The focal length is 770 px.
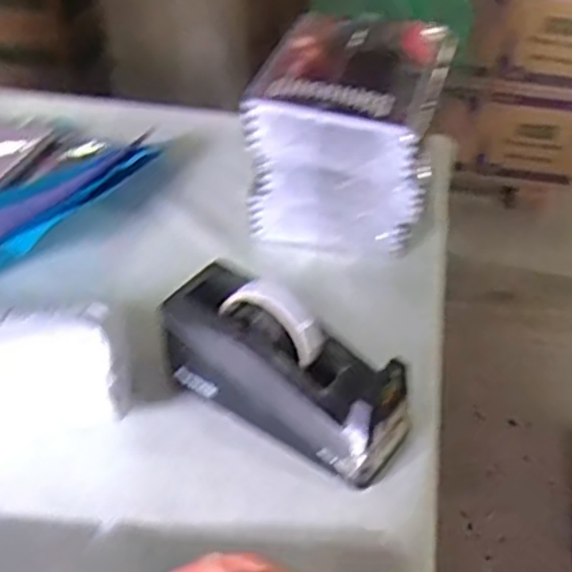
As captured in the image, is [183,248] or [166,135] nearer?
[183,248]

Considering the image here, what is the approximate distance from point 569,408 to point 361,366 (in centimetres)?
119.2

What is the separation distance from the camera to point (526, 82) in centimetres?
193.6

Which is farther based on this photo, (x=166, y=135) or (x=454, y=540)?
(x=454, y=540)

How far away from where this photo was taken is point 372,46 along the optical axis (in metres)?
0.790

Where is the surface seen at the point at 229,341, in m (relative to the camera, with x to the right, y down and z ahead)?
(-0.043, 0.042, 0.580)

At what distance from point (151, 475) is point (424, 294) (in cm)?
32.4

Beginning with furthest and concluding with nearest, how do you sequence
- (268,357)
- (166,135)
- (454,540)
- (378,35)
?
1. (454,540)
2. (166,135)
3. (378,35)
4. (268,357)

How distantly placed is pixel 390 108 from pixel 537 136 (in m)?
1.470

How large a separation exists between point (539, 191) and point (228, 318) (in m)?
1.719

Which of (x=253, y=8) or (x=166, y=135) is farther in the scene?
(x=253, y=8)

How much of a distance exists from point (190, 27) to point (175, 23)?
0.031 meters

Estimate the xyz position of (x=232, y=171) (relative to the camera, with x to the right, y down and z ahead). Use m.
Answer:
(-0.060, -0.127, 0.863)

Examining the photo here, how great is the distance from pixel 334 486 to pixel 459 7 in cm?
115.8

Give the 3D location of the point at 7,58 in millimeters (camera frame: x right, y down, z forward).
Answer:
(-628, -512, 1774)

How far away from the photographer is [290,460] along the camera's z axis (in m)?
0.602

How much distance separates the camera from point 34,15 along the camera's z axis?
169.5 centimetres

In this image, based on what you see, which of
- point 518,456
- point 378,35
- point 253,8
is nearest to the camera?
point 378,35

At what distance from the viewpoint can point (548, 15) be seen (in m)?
1.800

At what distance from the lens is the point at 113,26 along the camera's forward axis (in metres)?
1.509

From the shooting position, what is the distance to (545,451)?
1575 millimetres

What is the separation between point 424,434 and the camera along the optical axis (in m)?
0.618

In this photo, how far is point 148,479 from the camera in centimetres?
60.0
